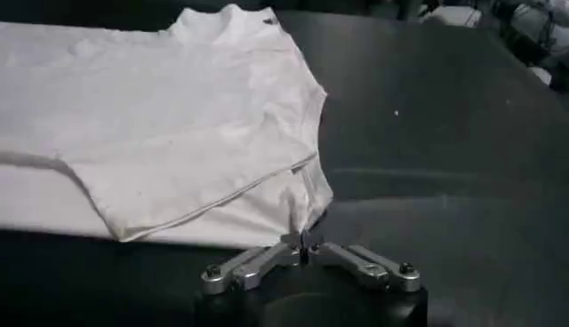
Please verify whether the lens is less than 40 centimeters from the shirt @ (169,134). Return a boolean.
True
Estimate depth: the surface at (68,89). (in cm) Tell me briefly.
It's 32.8 centimeters away.
Depth estimate for the surface at (37,99), please. (in cm) Tell me briefly.
The camera is 30.7 centimeters from the surface at (37,99).
Let me check the distance from the surface at (68,89) to the shirt @ (169,134). (in cm) Tell me briefly.
Roughly 14.6 centimeters in a straight line.
